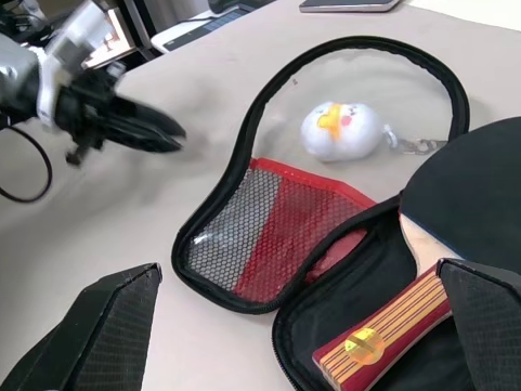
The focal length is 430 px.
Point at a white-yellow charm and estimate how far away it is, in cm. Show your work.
Location: (339, 132)
Edges: (302, 134), (388, 126)
Size in pixels = sqrt((388 - 302)^2 + (134 - 126)^2) = 86 px
Physical size ≈ 6.7 cm
Depth = focal length * physical size / size in pixels = 430 * 6.7 / 86 = 33.5 cm
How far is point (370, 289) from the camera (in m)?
0.254
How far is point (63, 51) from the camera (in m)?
0.337
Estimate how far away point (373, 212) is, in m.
0.282
